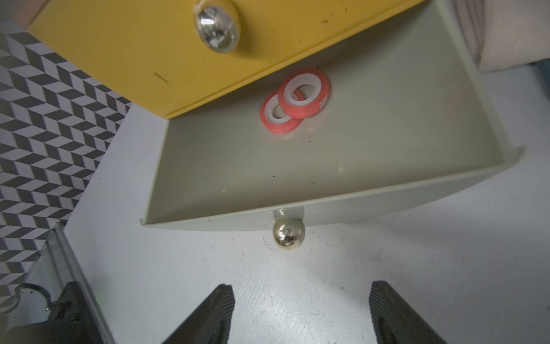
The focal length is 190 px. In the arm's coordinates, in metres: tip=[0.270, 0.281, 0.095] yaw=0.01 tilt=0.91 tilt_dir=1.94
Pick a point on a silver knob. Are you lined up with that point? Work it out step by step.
Silver knob: at (214, 13)
Where the gripper would land if it went straight down: (332, 277)
Gap right in the picture ≈ -0.010 m
Gap up in the picture ≈ 0.103 m
Picture right, in the arm's axes = (cos(yaw), sin(yaw)) = (cos(0.01), sin(0.01)) = (1.000, 0.010)
Picture up, in the arm's axes = (-sin(yaw), cos(yaw)) = (-0.010, 1.000)
Move = gap right × picture right + gap up × picture up = -0.010 × (1.000, 0.010) + 0.103 × (-0.010, 1.000) = (-0.011, 0.103) m
New position = tip + move = (0.270, 0.281) + (-0.011, 0.103) = (0.259, 0.384) m
Distance to move = √((-0.011)² + 0.103²) = 0.104 m
Lined up (within 0.02 m)? 0.104 ≥ 0.02, so no
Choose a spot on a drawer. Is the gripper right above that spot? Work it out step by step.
Drawer: at (134, 43)
Where the gripper would land if it went straight down: (332, 277)
Gap right in the picture ≈ -0.063 m
Gap up in the picture ≈ 0.111 m
Picture right, in the arm's axes = (cos(yaw), sin(yaw)) = (cos(0.01), sin(0.01)) = (1.000, 0.010)
Picture up, in the arm's axes = (-sin(yaw), cos(yaw)) = (-0.010, 1.000)
Move = gap right × picture right + gap up × picture up = -0.063 × (1.000, 0.010) + 0.111 × (-0.010, 1.000) = (-0.064, 0.110) m
New position = tip + move = (0.270, 0.281) + (-0.064, 0.110) = (0.206, 0.391) m
Distance to move = √((-0.064)² + 0.110²) = 0.127 m
Lined up (within 0.02 m)? 0.127 ≥ 0.02, so no
